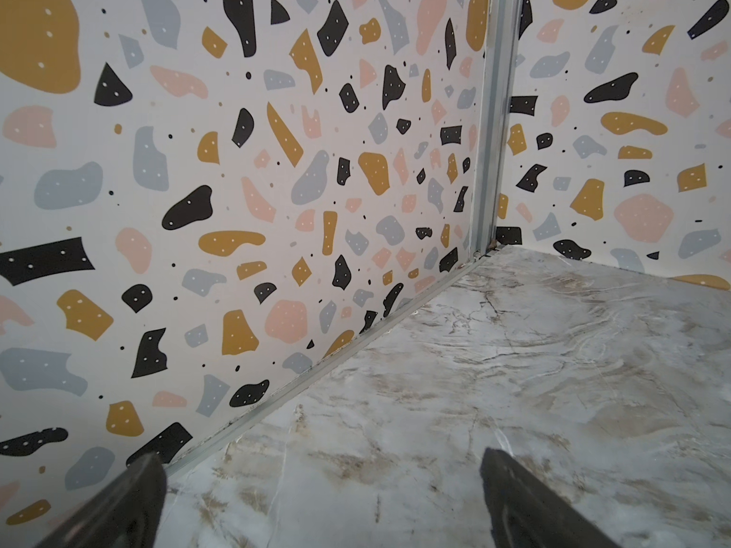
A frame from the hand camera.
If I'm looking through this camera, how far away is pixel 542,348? 35.1 centimetres
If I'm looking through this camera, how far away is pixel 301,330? 38.3 centimetres
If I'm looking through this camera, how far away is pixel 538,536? 7.2 centimetres
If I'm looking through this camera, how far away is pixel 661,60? 43.0 centimetres
